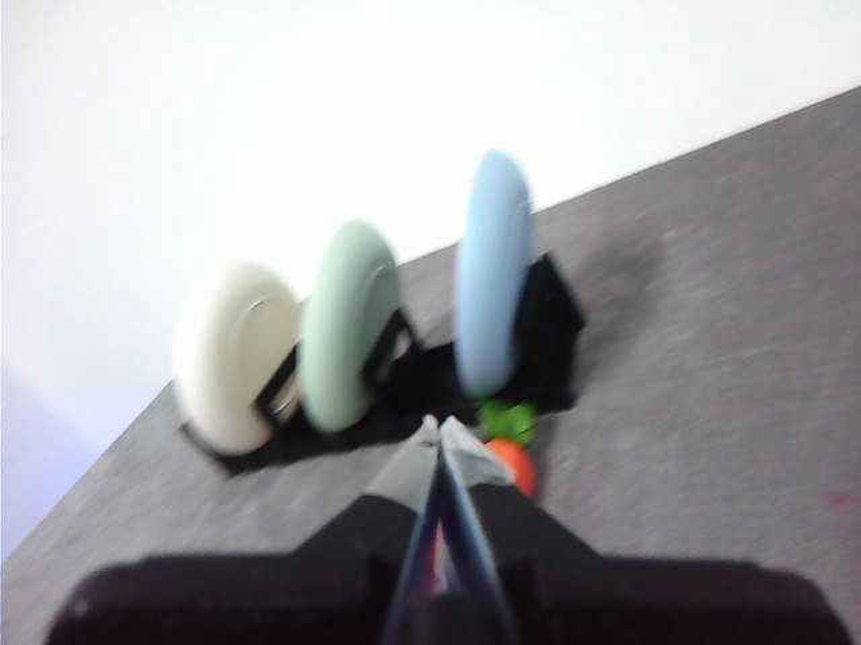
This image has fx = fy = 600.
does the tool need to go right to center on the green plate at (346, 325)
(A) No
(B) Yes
(A) No
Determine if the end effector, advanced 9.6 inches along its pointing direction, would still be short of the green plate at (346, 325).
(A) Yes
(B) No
(A) Yes
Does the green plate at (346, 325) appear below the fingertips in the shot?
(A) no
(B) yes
(A) no
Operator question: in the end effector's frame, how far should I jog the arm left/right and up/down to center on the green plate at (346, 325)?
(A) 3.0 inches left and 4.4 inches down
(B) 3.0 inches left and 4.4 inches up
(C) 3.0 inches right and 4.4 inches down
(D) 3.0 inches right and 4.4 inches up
(A) 3.0 inches left and 4.4 inches down
